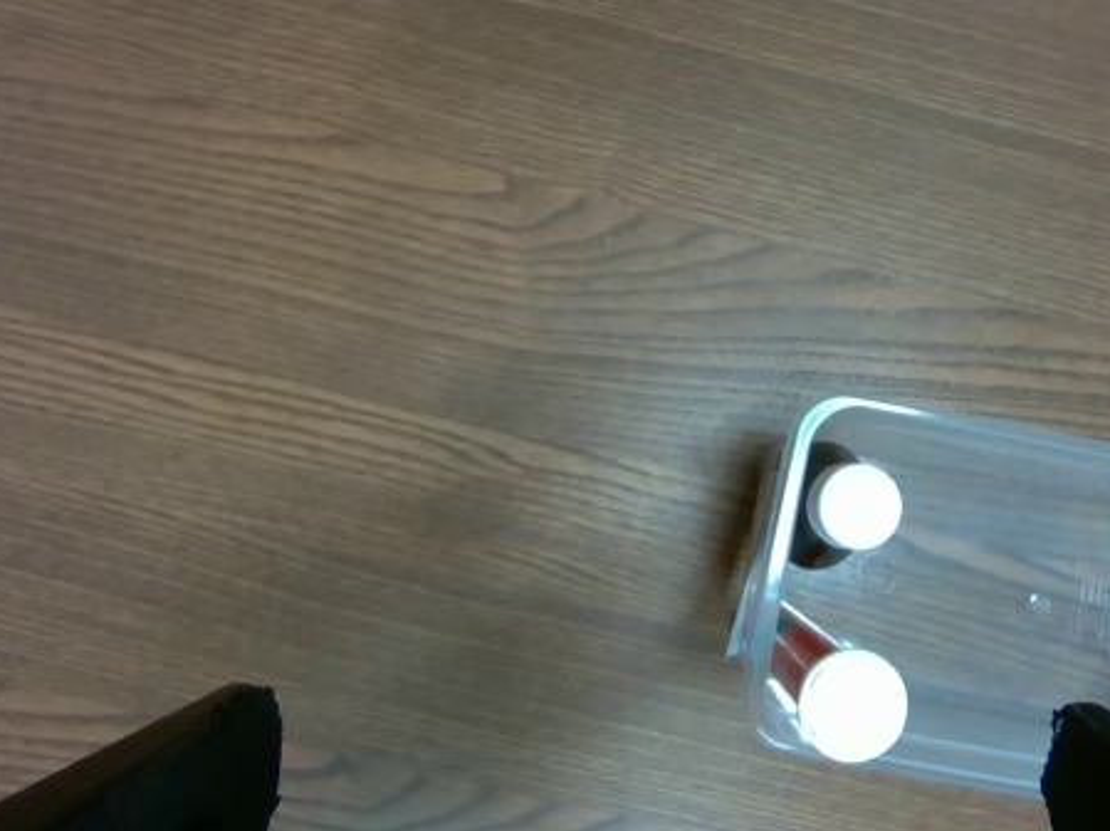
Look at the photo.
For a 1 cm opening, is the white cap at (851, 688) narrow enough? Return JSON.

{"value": false}

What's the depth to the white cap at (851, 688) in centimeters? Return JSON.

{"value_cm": 24.6}

